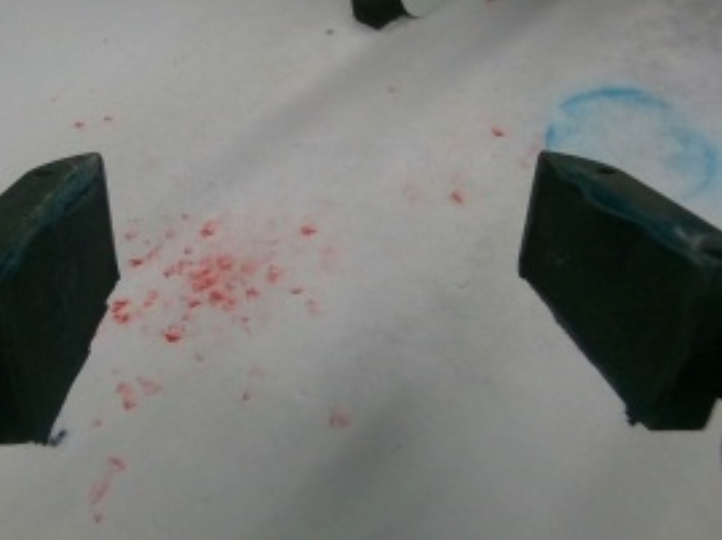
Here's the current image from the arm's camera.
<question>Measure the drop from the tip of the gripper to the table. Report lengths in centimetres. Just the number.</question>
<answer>5.9</answer>
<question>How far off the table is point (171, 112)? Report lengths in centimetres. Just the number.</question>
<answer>0.0</answer>
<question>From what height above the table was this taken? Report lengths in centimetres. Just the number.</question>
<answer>14.3</answer>
